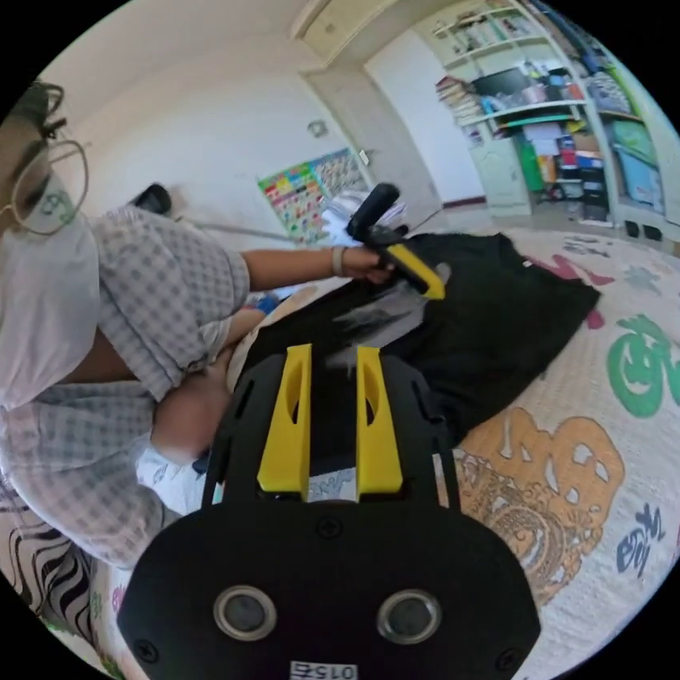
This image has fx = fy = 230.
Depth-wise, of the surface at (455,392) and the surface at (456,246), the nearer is the surface at (455,392).
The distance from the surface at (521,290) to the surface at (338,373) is 28.2 cm.
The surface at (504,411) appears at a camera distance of 16.5 cm.
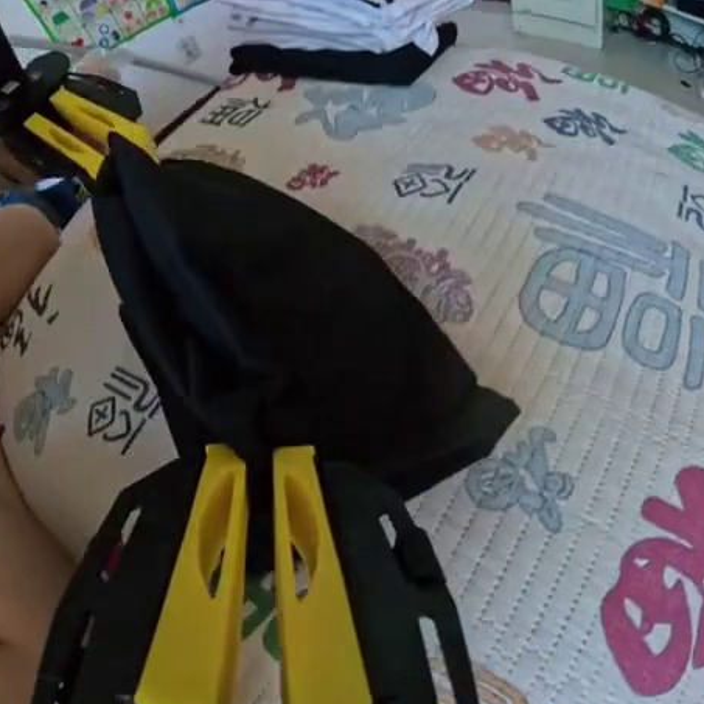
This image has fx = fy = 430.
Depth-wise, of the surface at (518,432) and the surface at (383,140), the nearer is the surface at (518,432).
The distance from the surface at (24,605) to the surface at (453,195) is 40.0 cm.
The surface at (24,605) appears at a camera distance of 16.7 cm.
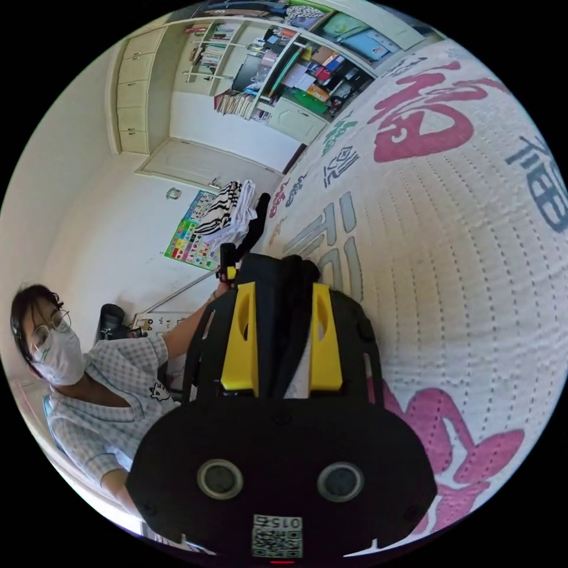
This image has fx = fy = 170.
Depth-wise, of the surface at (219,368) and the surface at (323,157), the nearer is the surface at (219,368).
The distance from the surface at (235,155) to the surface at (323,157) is 245.9 cm.
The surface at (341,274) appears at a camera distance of 13.0 cm.
